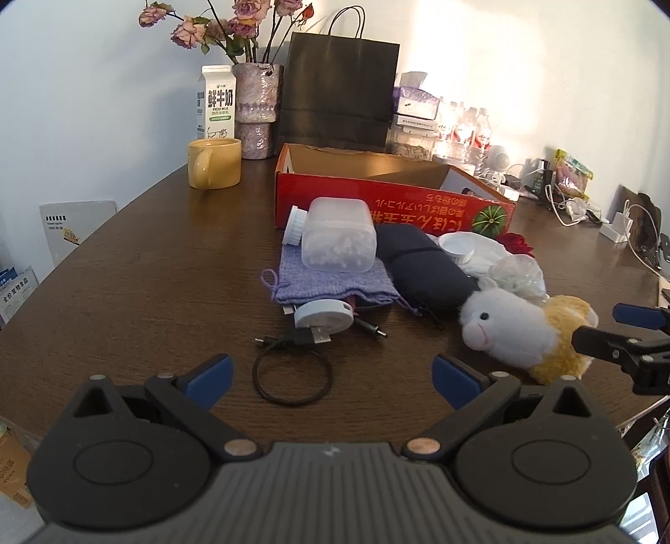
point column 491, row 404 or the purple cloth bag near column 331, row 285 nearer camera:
point column 491, row 404
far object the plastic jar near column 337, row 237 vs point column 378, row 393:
the plastic jar near column 337, row 237
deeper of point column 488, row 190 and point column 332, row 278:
point column 488, row 190
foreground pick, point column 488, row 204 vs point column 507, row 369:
point column 507, row 369
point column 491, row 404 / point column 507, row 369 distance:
0.176 m
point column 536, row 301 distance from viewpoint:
0.229 m
